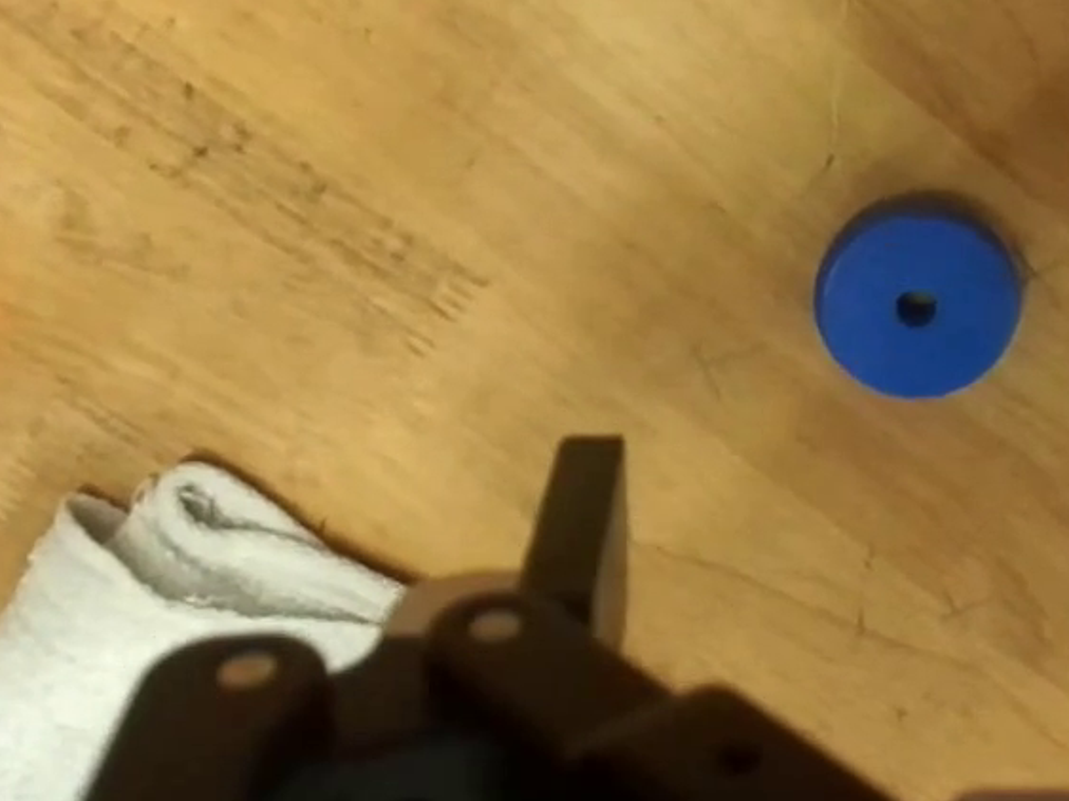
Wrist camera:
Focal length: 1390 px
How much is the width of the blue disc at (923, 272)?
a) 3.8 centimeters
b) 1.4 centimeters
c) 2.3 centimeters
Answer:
a
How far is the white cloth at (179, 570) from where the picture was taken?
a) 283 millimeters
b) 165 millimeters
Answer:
a
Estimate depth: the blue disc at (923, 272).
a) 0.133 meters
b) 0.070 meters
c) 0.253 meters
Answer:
c
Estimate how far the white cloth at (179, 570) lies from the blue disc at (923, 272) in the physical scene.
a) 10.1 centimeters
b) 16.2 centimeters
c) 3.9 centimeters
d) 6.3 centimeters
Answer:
b
